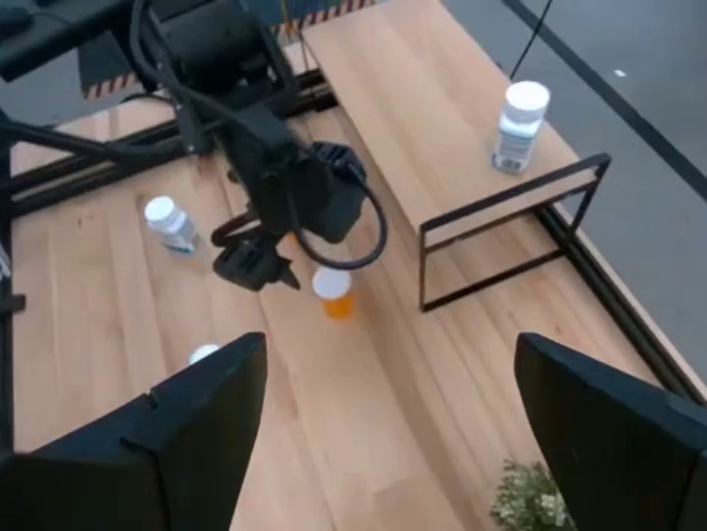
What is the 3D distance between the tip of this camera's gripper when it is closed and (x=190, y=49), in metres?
0.294

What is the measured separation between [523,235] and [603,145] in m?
1.395

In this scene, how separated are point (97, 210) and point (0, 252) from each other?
146mm

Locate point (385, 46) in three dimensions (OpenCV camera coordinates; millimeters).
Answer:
(42, -293, 642)

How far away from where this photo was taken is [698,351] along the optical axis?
1.364 metres

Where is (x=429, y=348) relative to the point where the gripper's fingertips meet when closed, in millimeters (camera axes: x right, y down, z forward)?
(81, 81, 466)

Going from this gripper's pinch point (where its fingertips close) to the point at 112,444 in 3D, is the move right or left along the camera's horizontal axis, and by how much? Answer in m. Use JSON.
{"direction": "left", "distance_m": 0.040}

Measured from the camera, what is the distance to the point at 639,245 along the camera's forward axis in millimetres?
1553

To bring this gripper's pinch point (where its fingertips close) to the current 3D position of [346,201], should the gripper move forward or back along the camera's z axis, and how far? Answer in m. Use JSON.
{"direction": "forward", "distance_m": 0.298}

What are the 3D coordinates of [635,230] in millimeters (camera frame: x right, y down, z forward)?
(934, -114, 1582)

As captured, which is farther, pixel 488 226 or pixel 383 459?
pixel 383 459

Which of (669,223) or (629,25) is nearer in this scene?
(669,223)

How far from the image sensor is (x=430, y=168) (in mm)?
526

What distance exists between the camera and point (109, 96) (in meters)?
2.231

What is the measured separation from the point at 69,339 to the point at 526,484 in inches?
22.79

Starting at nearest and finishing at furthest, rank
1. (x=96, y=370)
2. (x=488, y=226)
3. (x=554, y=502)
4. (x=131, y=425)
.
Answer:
(x=131, y=425)
(x=554, y=502)
(x=488, y=226)
(x=96, y=370)

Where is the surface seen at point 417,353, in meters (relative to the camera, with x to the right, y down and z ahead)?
(0.077, 0.105, 0.575)

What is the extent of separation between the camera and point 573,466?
0.276 feet

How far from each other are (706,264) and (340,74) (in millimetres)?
1445

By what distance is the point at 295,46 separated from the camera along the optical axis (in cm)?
88.5

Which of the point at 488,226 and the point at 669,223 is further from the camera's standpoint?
the point at 669,223

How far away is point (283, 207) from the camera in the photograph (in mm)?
336

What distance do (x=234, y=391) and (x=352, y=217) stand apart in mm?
334

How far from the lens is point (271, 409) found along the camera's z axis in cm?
55.8

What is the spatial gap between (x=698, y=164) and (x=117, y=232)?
74.04 inches

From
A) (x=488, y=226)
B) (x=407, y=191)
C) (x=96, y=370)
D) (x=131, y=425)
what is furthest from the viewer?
(x=96, y=370)

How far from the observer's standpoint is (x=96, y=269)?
684 millimetres
